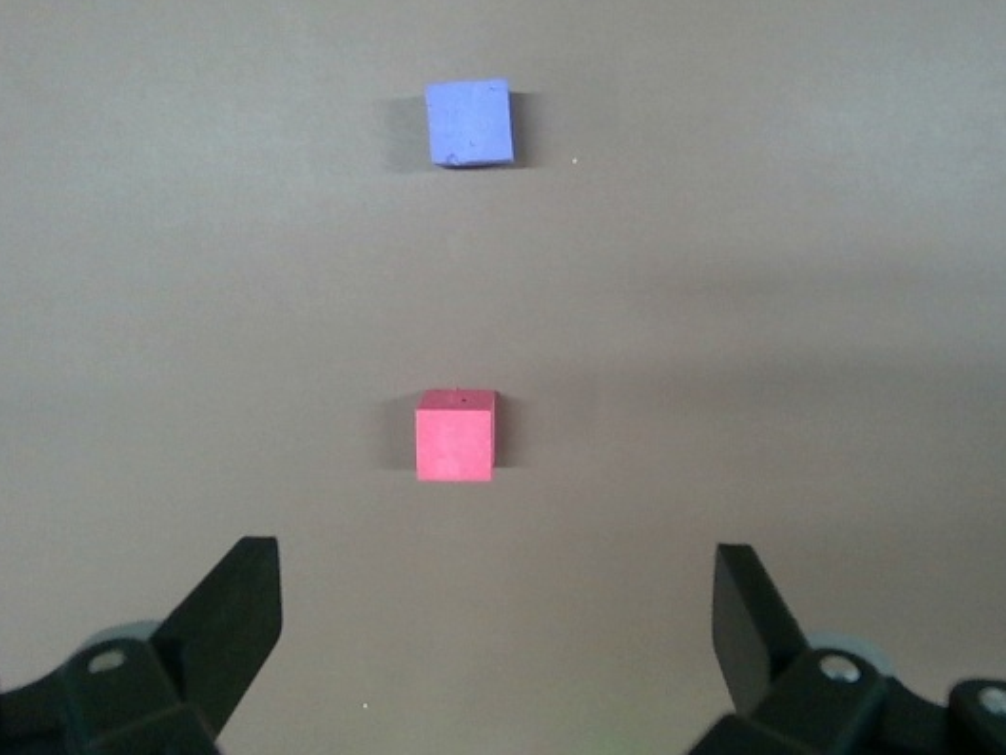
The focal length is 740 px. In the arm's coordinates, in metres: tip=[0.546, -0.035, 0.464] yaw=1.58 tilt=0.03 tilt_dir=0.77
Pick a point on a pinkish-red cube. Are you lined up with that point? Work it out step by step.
Pinkish-red cube: pixel (455, 421)
Going straight down, the gripper lands at: (522, 320)
Error right in the image ≈ -0.054 m
Error up in the image ≈ -0.073 m
Image right, in the arm's axes = (cos(yaw), sin(yaw)) = (cos(1.58), sin(1.58)) = (-0.009, 1.000)
Image up, in the arm's axes = (-sin(yaw), cos(yaw)) = (-1.000, -0.009)
Move = error right × image right + error up × image up = -0.054 × (-0.009, 1.000) + (-0.073) × (-1.000, -0.009) = (0.073, -0.053) m
Goal = tip + move = (0.546, -0.035) + (0.073, -0.053) = (0.619, -0.088) m
Length of the move = √(0.073² + (-0.053)²) = 0.090 m
Lined up (within 0.02 m)? 0.090 ≥ 0.02, so no
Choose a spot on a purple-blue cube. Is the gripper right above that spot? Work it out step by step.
Purple-blue cube: pixel (468, 109)
Going straight down, the gripper lands at: (522, 320)
Error right in the image ≈ -0.034 m
Error up in the image ≈ 0.168 m
Image right, in the arm's axes = (cos(yaw), sin(yaw)) = (cos(1.58), sin(1.58)) = (-0.009, 1.000)
Image up, in the arm's axes = (-sin(yaw), cos(yaw)) = (-1.000, -0.009)
Move = error right × image right + error up × image up = -0.034 × (-0.009, 1.000) + 0.168 × (-1.000, -0.009) = (-0.168, -0.036) m
Goal = tip + move = (0.546, -0.035) + (-0.168, -0.036) = (0.378, -0.071) m
Length of the move = √((-0.168)² + (-0.036)²) = 0.172 m
Lined up (within 0.02 m)? 0.172 ≥ 0.02, so no
